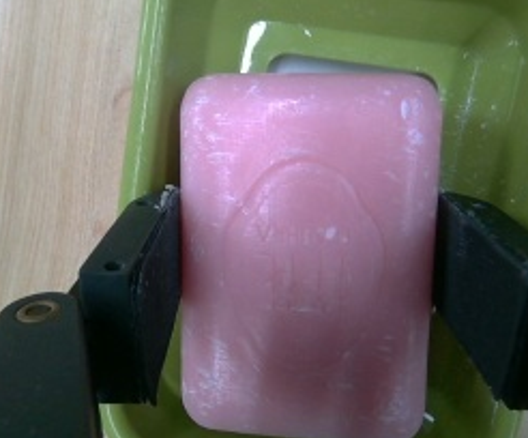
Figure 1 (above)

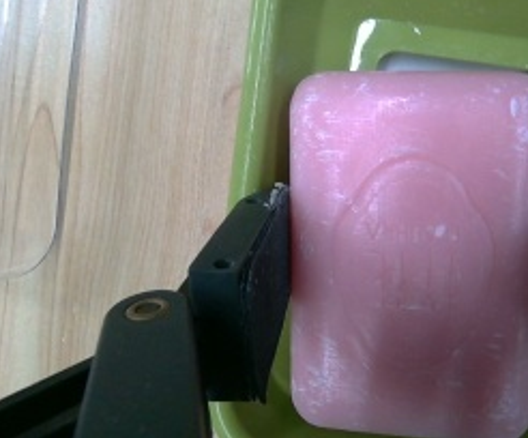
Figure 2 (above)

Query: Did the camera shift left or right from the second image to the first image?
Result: Right
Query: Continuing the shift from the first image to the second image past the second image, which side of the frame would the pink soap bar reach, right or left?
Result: Right
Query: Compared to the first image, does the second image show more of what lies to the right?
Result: No
